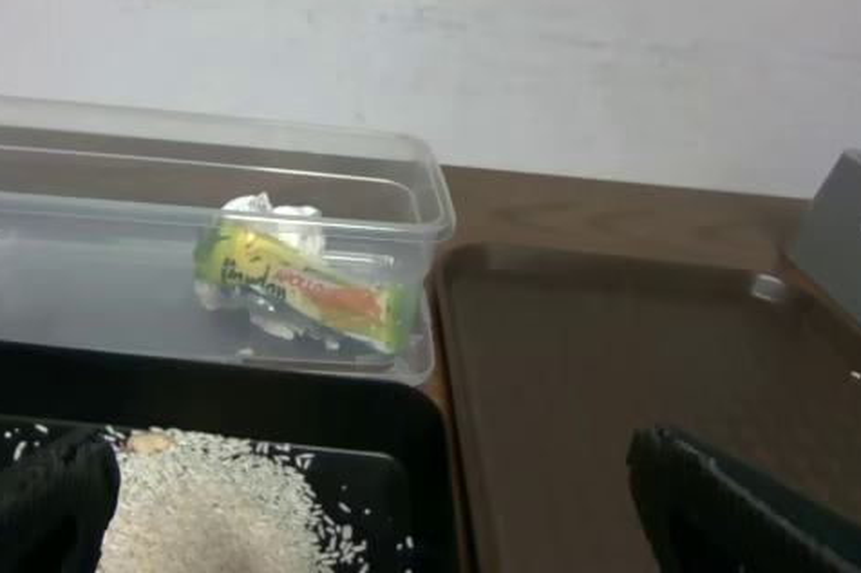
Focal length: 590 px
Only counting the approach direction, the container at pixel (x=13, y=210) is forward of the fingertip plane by 18.0 cm.
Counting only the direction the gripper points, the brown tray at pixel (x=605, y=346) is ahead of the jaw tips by 24.9 cm.
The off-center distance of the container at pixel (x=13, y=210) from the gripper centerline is 16.5 cm left.
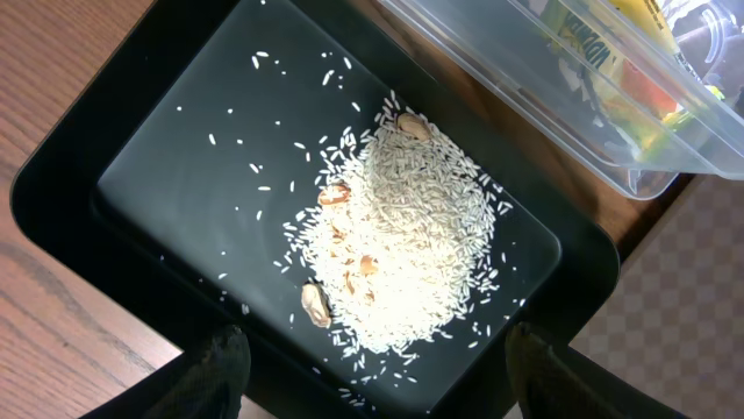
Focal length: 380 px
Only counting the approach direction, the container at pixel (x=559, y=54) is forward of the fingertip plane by 12.9 cm.
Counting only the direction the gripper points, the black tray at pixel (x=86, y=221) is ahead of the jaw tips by 11.7 cm.
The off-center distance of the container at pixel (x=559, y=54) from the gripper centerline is 9.1 cm right.
